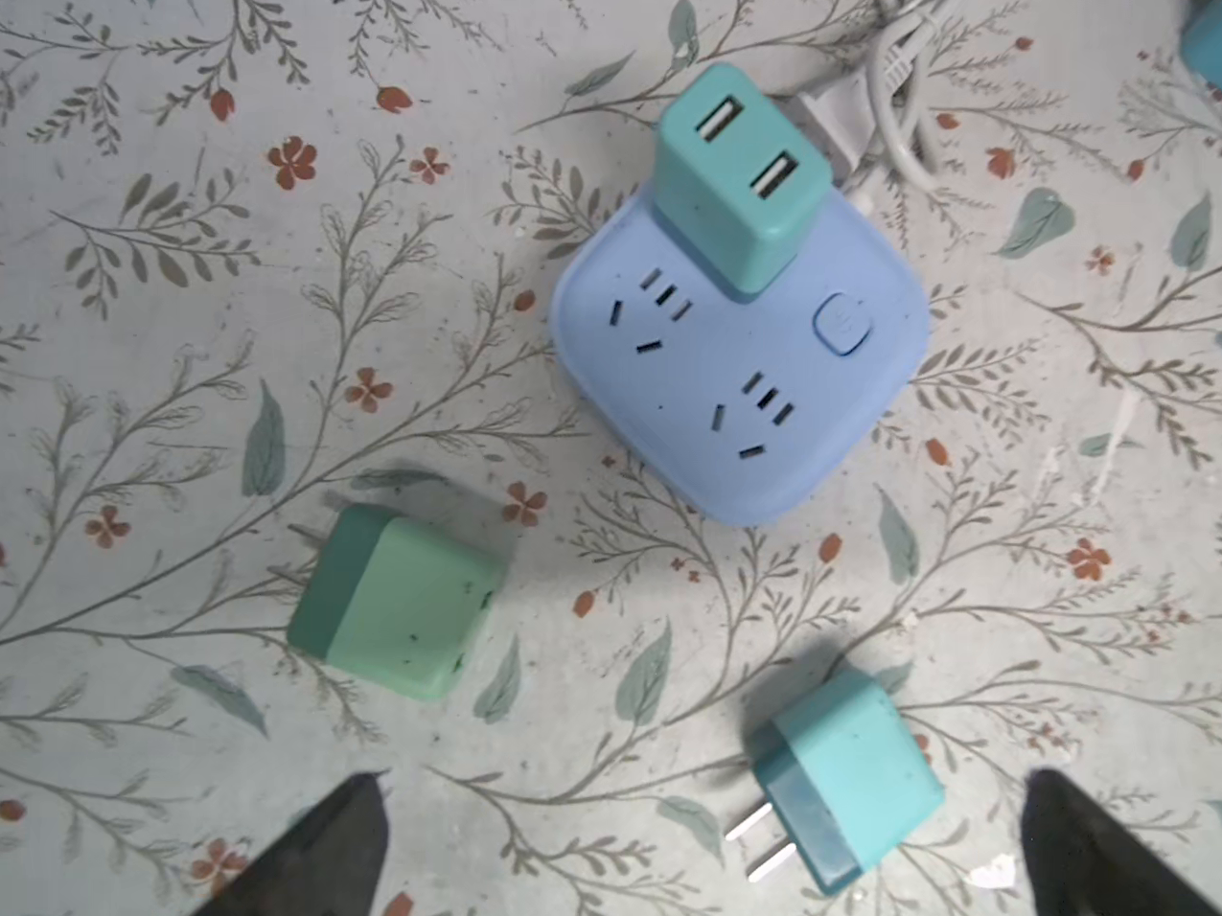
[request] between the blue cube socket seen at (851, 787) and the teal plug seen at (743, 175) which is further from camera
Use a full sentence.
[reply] Of the pair the blue cube socket seen at (851, 787) and the teal plug seen at (743, 175), the one farther out is the blue cube socket.
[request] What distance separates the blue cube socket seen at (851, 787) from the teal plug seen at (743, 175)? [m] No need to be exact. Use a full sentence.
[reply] Measured point to point, the blue cube socket seen at (851, 787) and the teal plug seen at (743, 175) are 0.16 m apart.
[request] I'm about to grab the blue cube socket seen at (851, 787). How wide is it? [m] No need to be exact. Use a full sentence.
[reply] A gripper closing on the blue cube socket seen at (851, 787) needs an opening of about 0.04 m.
